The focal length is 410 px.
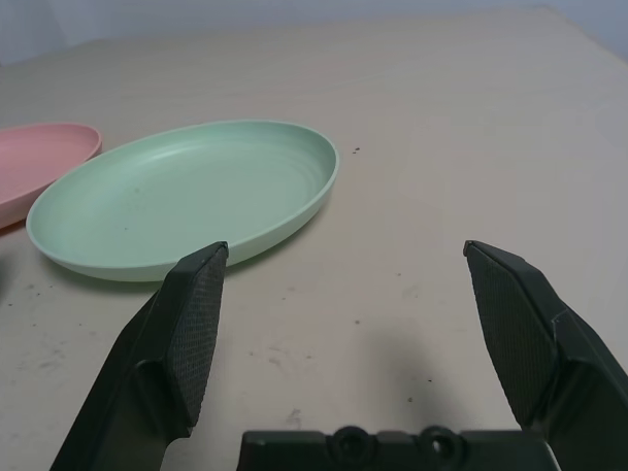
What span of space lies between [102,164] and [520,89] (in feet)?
1.231

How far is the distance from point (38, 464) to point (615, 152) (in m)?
0.359

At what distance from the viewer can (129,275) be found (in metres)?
0.193

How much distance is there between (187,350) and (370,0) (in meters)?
0.760

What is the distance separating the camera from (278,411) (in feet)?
0.474

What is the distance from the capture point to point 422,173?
0.911 feet

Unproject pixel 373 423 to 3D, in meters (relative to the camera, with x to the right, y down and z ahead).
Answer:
(0.021, 0.066, 0.143)

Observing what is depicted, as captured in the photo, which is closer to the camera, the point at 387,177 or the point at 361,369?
the point at 361,369

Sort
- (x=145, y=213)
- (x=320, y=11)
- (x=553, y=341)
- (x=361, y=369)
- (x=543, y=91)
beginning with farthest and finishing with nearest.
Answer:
(x=320, y=11) > (x=543, y=91) > (x=145, y=213) > (x=361, y=369) > (x=553, y=341)

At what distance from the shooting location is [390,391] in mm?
150

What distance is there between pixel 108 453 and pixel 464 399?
4.69 inches

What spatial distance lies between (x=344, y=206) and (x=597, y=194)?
151mm

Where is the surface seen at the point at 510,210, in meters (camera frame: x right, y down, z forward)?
(0.114, -0.014, 0.234)

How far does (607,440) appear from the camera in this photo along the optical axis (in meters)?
0.068

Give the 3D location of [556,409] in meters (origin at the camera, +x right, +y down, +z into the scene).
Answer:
(0.047, 0.034, 0.078)

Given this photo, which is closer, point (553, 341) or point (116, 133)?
point (553, 341)

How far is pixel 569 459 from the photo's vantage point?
0.075 m

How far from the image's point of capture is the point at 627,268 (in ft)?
0.621

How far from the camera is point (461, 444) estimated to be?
5.8cm

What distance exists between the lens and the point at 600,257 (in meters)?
0.197

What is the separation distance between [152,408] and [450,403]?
0.344ft

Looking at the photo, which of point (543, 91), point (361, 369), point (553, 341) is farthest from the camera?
point (543, 91)

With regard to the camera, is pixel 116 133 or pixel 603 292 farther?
pixel 116 133
